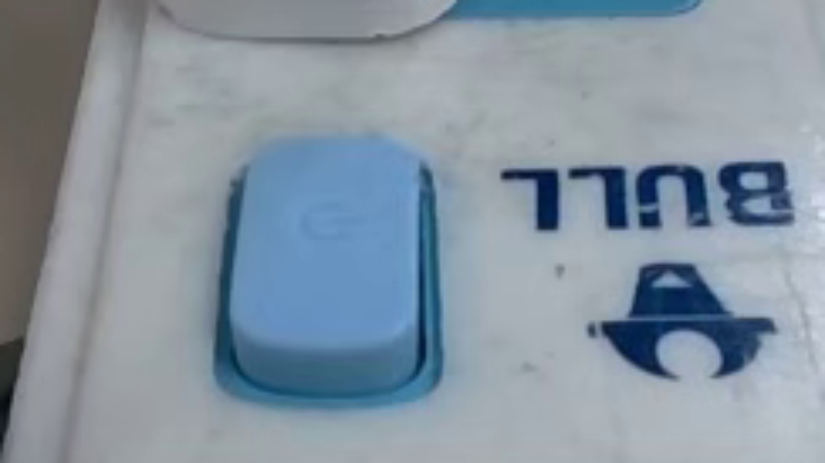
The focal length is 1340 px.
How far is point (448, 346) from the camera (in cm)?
7.7
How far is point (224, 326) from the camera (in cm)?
7.8
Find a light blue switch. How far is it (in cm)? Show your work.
Location: (329, 268)
Endpoints: (224, 268), (424, 268)
Apparent size = 424 − 224 = 200 px
Physical size ≈ 1.1 cm
Depth = focal length × physical size / apparent size = 1340 × 1.1 / 200 = 7.4 cm
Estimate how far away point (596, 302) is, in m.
0.079
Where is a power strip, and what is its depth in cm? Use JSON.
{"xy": [610, 302], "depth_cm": 7.9}
